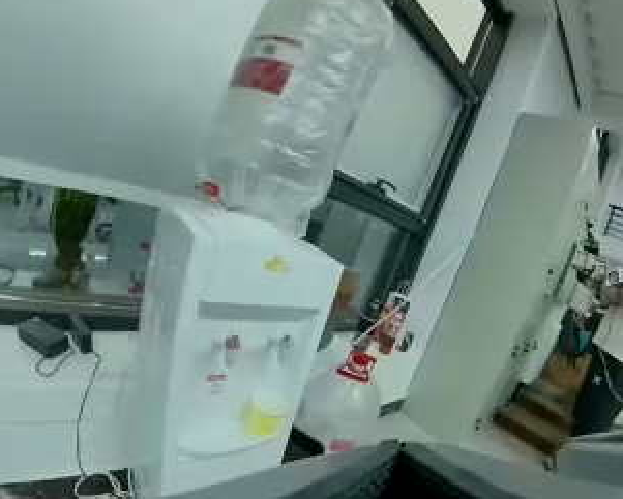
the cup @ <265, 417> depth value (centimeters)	61
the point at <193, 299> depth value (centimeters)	48
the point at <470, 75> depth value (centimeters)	154
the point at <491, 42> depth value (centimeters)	156
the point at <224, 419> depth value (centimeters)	61
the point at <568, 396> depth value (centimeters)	171
